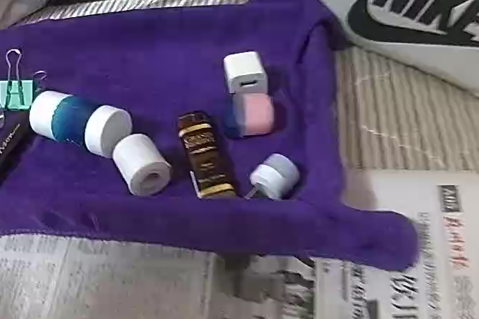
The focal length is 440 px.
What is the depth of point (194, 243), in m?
0.261
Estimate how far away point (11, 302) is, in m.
0.258
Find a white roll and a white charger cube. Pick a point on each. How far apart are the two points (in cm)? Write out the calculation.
White roll: pixel (146, 174), depth ≈ 27.2 cm
White charger cube: pixel (245, 74), depth ≈ 31.2 cm
Gap across the image ≈ 9.9 cm
Depth gap = 31.2 - 27.2 = 4.0 cm
Total distance = √(gap across the image² + depth gap²) = √(9.9² + 4.0²) = 10.7 cm
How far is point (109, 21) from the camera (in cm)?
36.9
